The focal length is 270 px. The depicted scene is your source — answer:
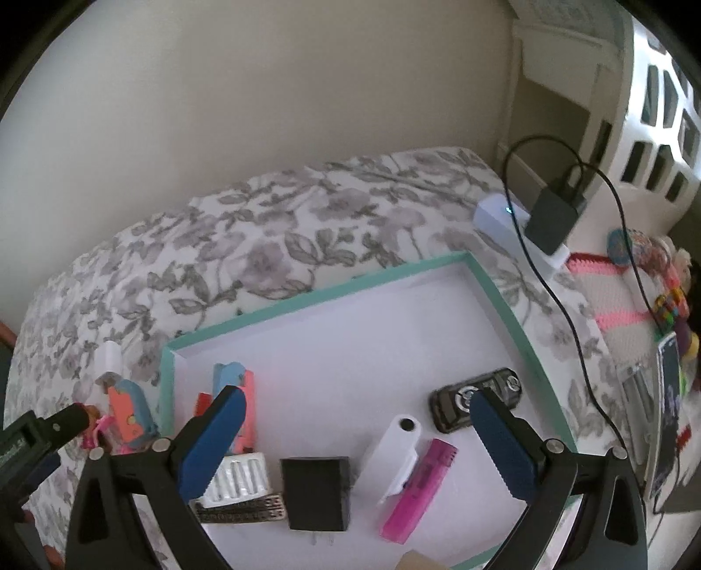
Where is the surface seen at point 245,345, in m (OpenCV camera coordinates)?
(-0.096, 0.032, 0.222)

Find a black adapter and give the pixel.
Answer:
(554, 211)

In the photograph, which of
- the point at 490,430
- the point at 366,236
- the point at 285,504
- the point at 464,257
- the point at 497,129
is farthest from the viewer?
the point at 497,129

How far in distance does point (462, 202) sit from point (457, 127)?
221mm

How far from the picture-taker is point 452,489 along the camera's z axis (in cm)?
15.0

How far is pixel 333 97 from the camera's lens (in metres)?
0.328

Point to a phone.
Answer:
(668,395)

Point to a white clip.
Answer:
(394,452)

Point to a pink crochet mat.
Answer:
(614, 298)

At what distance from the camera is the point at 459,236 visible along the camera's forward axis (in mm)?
271

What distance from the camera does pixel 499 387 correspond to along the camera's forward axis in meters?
0.159

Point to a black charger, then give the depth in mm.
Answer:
(316, 491), 135 mm

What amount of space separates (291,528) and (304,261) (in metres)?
0.236

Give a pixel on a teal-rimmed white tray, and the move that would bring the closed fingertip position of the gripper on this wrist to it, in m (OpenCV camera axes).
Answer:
(500, 304), offset (0.117, -0.040, 0.069)

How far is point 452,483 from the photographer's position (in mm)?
153

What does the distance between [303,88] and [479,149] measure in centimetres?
34.4

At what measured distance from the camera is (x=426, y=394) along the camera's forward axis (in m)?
0.190

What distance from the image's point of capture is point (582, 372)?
173 millimetres

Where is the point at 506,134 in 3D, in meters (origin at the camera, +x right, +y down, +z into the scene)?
(0.288, -0.334, 0.375)

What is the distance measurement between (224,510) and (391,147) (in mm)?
535

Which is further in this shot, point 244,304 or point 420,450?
point 244,304

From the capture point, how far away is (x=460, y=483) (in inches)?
5.96
